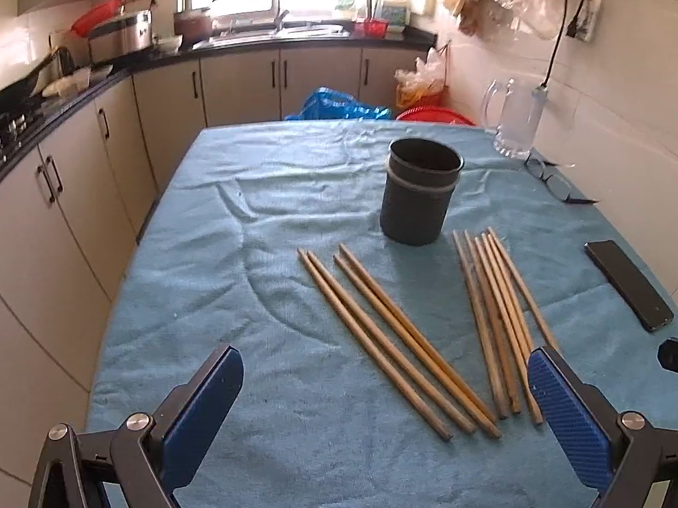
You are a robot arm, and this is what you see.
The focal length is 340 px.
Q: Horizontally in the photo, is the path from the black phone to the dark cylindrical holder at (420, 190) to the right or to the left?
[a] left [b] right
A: a
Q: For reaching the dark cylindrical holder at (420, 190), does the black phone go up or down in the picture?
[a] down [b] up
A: b
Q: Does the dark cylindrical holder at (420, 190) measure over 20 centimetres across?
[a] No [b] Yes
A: a
